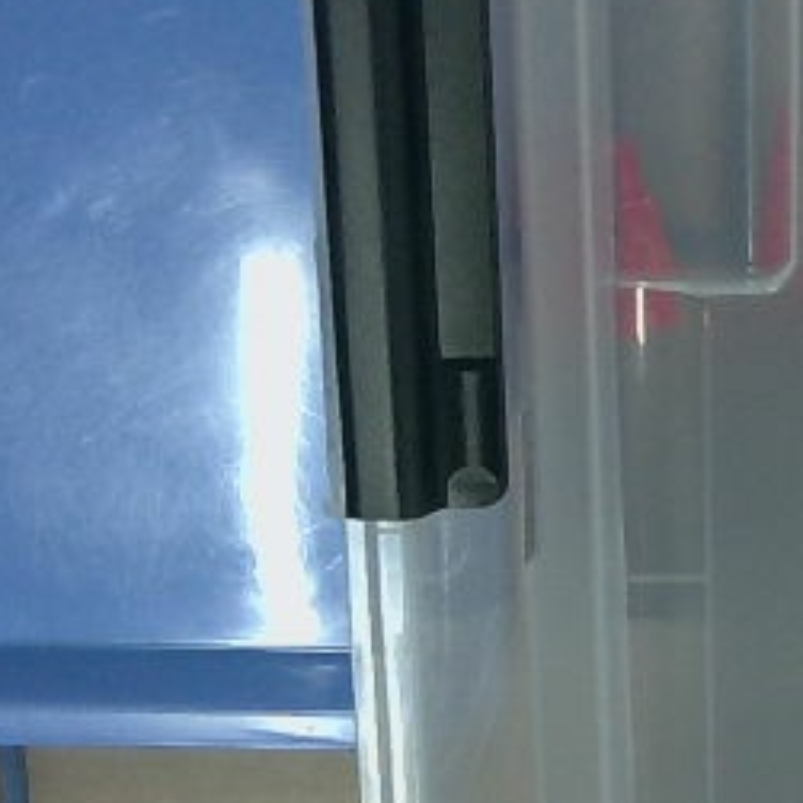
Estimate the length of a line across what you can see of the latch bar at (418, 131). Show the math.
True size: about 3.2 cm
Opposite edges: (321, 137), (491, 127)
Apparent size = sqrt((491 - 321)^2 + (137 - 127)^2) = 170 px
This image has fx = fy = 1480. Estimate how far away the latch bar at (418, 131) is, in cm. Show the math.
Distance from the camera = focal length * true size / apparent size = 1480 * 3.2 / 170 = 27.9 cm
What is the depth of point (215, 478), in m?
0.47
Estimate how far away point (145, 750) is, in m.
0.49
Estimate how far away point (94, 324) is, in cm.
45.5
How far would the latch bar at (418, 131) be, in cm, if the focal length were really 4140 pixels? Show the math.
Distance from the camera = focal length * true size / apparent size = 4140 * 3.2 / 170 = 77.9 cm
